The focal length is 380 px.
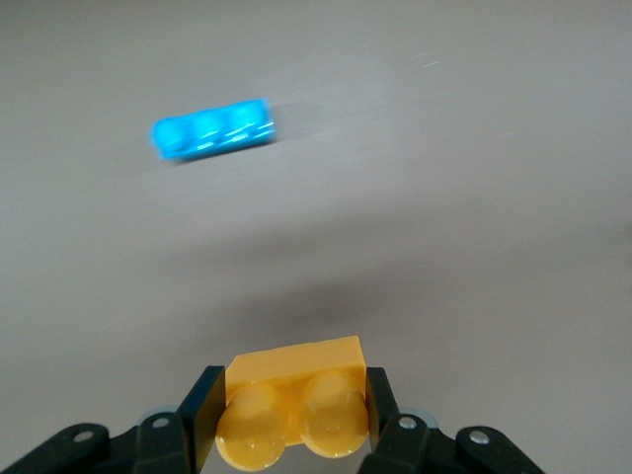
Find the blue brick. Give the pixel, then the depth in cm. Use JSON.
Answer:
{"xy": [212, 128], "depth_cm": 30.9}

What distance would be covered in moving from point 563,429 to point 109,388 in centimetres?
49.5

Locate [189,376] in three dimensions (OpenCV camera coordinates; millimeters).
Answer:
(-135, 140, 394)

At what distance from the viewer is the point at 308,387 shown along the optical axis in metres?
0.15

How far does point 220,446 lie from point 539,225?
0.37 metres

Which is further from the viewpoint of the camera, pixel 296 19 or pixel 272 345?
pixel 272 345

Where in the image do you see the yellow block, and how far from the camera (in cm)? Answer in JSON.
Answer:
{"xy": [296, 395], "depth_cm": 15.2}

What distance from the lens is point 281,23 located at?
1.137 ft

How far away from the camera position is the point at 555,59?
0.36 metres

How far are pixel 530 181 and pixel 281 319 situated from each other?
0.939 feet

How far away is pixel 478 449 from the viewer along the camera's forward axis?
0.10m

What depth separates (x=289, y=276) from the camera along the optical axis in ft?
1.26

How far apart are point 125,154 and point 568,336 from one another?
1.603 ft

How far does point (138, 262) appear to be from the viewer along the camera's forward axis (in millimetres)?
374

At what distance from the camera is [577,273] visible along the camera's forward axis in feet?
1.30

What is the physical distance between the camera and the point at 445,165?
1.227 feet

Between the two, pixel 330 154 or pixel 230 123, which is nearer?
pixel 230 123

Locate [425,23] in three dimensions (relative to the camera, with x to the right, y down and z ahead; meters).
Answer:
(0.098, -0.203, 0.353)

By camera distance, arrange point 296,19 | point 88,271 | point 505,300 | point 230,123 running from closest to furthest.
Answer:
point 230,123
point 296,19
point 88,271
point 505,300
